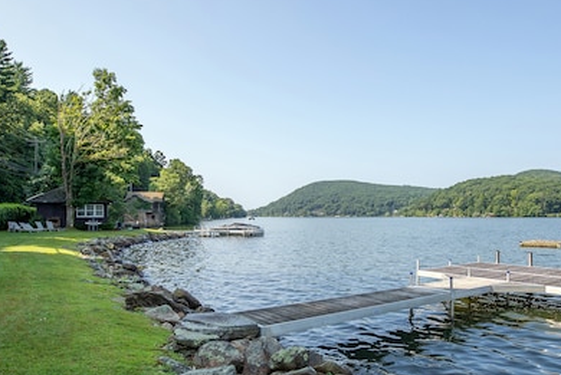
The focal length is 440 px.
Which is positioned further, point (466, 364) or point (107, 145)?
point (107, 145)

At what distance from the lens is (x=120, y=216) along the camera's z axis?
172 feet

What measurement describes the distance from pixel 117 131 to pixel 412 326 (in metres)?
36.3

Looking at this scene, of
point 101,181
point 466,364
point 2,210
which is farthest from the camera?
point 101,181

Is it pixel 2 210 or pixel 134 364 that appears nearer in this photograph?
pixel 134 364

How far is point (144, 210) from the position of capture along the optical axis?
69781 mm

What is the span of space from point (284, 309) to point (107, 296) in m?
5.13

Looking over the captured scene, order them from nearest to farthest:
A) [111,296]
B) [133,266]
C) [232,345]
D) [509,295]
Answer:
[232,345]
[111,296]
[509,295]
[133,266]

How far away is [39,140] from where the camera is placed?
59.4 m

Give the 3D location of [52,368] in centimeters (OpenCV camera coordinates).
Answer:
(-329, 267, 661)

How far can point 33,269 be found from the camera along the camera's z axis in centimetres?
1626

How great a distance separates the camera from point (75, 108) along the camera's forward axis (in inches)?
1682

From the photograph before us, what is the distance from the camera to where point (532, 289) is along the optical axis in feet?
51.2

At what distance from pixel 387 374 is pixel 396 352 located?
1.87 metres

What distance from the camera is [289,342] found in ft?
41.4

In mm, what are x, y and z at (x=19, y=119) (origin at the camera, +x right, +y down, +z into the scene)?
(-30601, -7791, 56298)

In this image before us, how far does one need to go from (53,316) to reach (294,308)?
618cm

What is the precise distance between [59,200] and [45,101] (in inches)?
978

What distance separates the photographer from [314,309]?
12737mm

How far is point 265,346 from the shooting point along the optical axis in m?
8.78

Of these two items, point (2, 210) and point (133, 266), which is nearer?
point (133, 266)

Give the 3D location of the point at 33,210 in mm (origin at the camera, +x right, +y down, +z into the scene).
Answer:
(-22626, 2313, 43293)

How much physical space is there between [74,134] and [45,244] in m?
20.4
